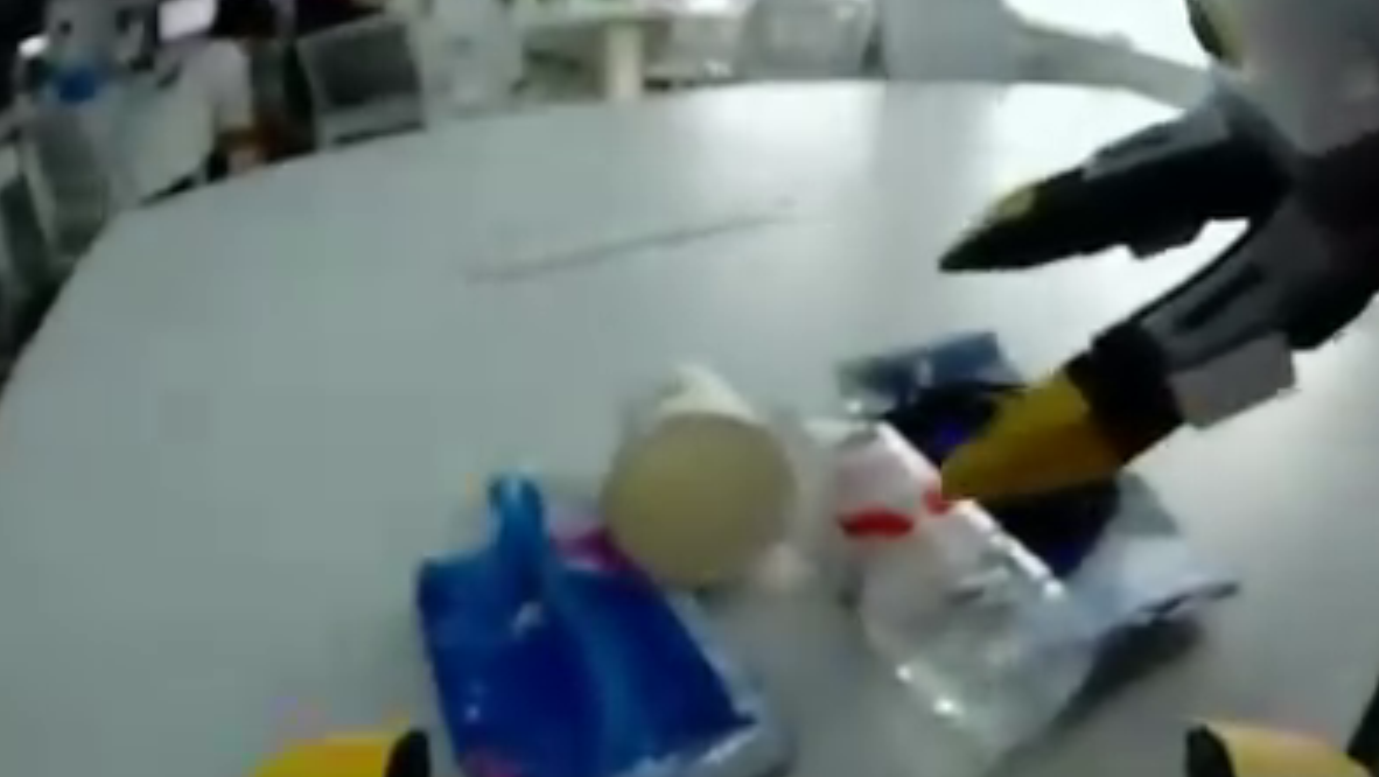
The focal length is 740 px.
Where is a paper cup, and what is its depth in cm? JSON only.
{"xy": [705, 481], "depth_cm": 26.4}
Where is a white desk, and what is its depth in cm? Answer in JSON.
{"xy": [281, 407], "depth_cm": 36.2}
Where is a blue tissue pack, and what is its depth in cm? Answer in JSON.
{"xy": [596, 698], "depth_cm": 19.8}
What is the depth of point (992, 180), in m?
0.823
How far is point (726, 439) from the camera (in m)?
0.260
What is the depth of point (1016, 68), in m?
1.691
